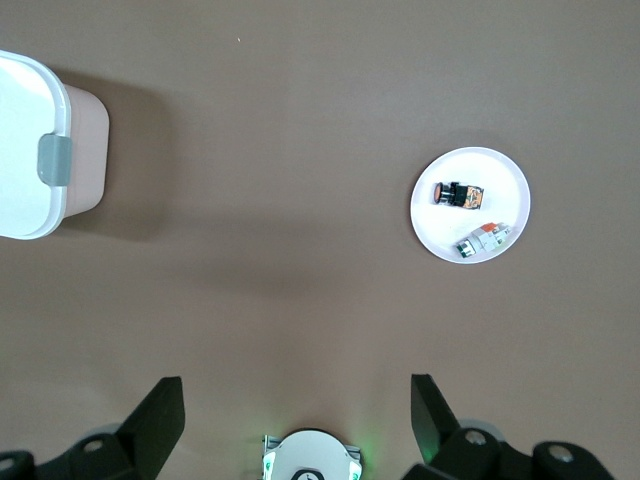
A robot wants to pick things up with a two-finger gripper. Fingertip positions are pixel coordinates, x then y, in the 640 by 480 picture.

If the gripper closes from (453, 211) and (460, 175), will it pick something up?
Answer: Yes

